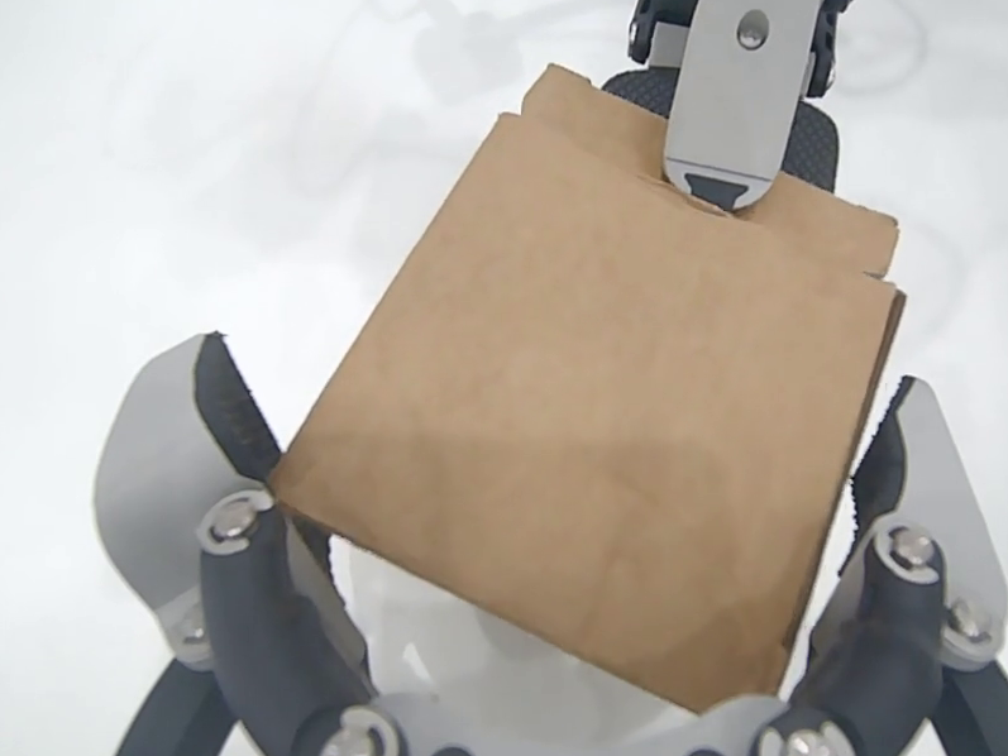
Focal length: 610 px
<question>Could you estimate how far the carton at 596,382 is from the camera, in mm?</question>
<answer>104</answer>
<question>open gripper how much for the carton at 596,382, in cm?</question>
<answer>8.6</answer>
